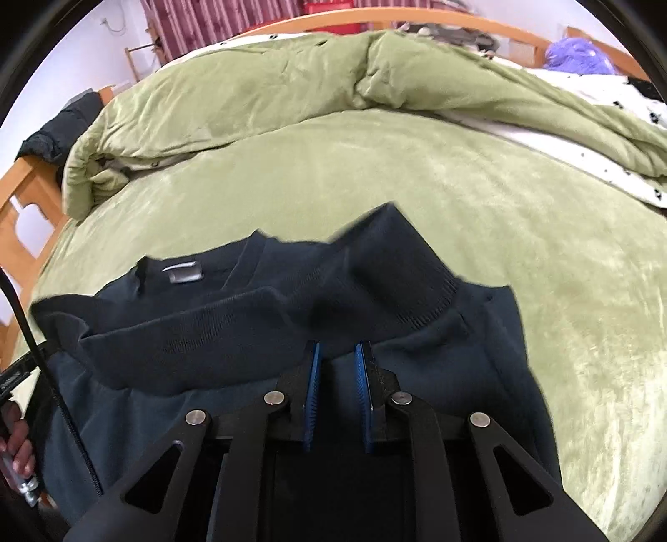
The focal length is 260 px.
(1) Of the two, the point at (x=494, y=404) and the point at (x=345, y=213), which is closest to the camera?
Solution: The point at (x=494, y=404) is in front.
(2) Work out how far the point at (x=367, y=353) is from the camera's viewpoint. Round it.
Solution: 11 cm or so.
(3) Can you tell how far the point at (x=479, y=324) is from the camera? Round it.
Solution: Roughly 14 cm.
